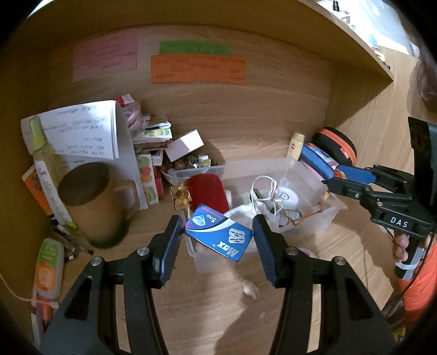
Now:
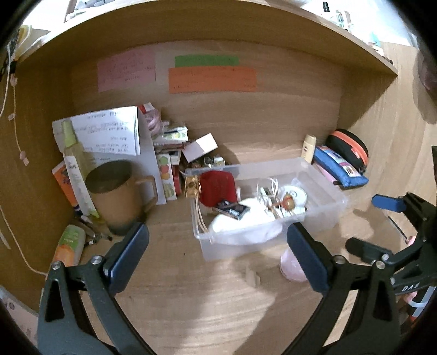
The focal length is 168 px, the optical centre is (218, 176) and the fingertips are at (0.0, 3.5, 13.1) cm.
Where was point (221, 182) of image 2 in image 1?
[209, 186]
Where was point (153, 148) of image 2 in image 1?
[132, 148]
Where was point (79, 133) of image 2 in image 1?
[48, 133]
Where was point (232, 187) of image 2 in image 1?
[221, 191]
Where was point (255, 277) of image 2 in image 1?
[253, 288]
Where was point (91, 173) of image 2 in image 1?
[63, 179]
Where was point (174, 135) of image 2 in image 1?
[156, 131]
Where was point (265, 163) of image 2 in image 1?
[252, 161]
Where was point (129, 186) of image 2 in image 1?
[108, 194]
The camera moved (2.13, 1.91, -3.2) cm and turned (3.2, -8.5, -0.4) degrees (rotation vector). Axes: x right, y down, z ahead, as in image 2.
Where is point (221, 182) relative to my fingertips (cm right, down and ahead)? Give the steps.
Match in image 1: (209, 186)
Lens distortion: small
With the camera's turn undone = (209, 186) rotated by (-3.2, 8.5, 0.4) degrees = (234, 196)
Disparity in y = 196 - 182 = 14 px
Pixels from centre = 196 - 176 = 20 px
Depth = (focal length * move down - pixels from centre * move ahead) / disparity = (168 * 1.91 - 20 * (-3.2)) / 14 = (320.88 - (-64)) / 14 = 384.88 / 14 = 27.5 cm
Right of the camera = (x - centre x) * depth / focal length = (221 - 218) * 27.5 / 168 = 0.5 cm
Down from the camera = (y - centre y) * depth / focal length = (182 - 176) * 27.5 / 168 = 1.0 cm
Offset = (right, down, depth) - fingertips = (0.5, 1.0, 27.5) - (0.0, 3.5, 13.1) = (0.5, -2.5, 14.4) cm
Between the fingers? no
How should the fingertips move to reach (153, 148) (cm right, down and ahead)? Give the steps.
Match in image 1: (132, 148)
Lens distortion: noticeable, but triangulation still works here
With the camera's turn undone = (132, 148) rotated by (-3.2, 8.5, 0.4) degrees = (162, 158)
Disparity in y = 158 - 148 = 10 px
Pixels from centre = 158 - 176 = -18 px
Depth = (focal length * move down - pixels from centre * move ahead) / disparity = (168 * 1.91 - (-18) * (-3.2)) / 10 = (320.88 - 57.6) / 10 = 263.28 / 10 = 26.3 cm
Right of the camera ~ -10.8 cm
Down from the camera ~ -4.6 cm
Offset = (right, down, depth) - fingertips = (-10.8, -4.6, 26.3) - (0.0, 3.5, 13.1) = (-10.8, -8.1, 13.2) cm
Between the fingers? no
